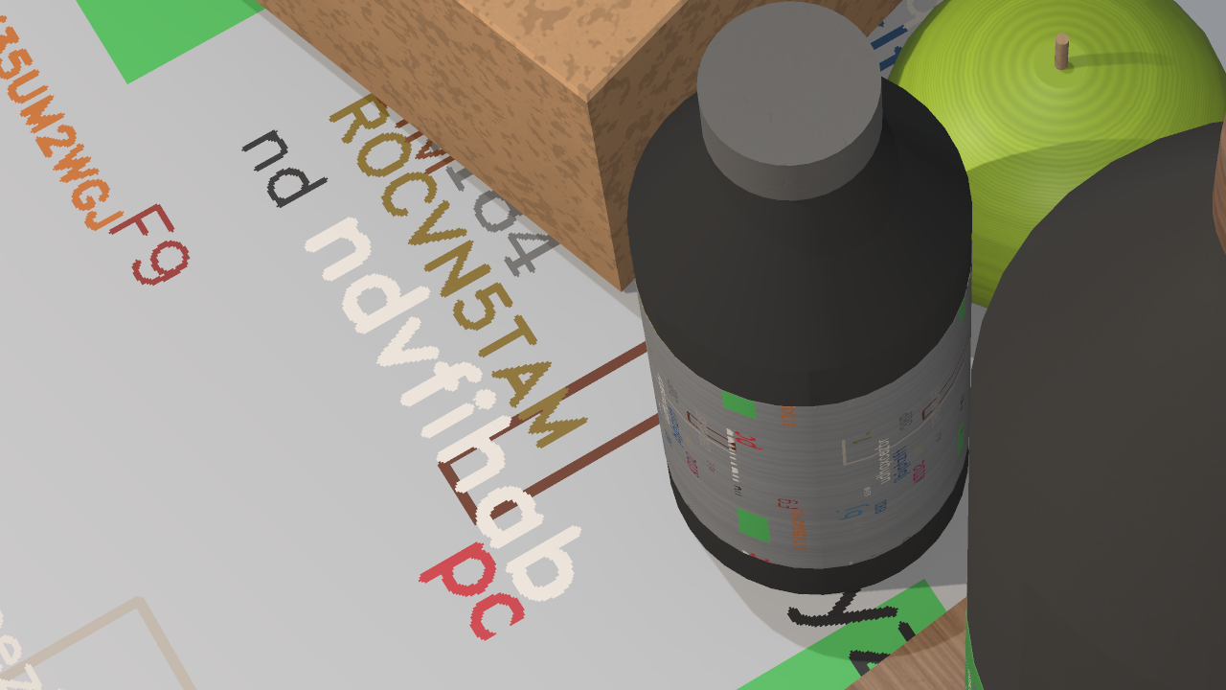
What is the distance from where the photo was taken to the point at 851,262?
66.4cm

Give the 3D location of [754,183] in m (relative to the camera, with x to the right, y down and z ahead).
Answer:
(0.023, -0.026, 0.647)

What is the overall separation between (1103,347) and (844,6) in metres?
0.304

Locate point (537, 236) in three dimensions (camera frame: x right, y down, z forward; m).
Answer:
(-0.015, -0.022, 0.815)

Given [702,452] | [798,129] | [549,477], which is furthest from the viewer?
[549,477]

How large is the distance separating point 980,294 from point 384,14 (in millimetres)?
129

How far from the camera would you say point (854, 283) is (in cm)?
66.7

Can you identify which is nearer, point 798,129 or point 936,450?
point 798,129

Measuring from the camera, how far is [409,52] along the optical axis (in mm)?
788

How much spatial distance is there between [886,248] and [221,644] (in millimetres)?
186

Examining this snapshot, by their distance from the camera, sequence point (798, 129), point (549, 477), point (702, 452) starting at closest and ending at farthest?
1. point (798, 129)
2. point (702, 452)
3. point (549, 477)

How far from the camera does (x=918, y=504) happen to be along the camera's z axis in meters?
0.753

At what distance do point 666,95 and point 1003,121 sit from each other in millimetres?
65

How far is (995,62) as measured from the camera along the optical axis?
751mm

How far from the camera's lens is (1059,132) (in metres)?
0.744

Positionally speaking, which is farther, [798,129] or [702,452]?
[702,452]

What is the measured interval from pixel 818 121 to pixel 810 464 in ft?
0.309

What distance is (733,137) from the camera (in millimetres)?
641

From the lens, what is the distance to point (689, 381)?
0.702 m

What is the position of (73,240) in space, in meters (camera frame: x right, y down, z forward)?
(-0.112, -0.022, 0.823)

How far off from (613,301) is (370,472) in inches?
2.40

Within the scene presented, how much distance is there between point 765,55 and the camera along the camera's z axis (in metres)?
0.647
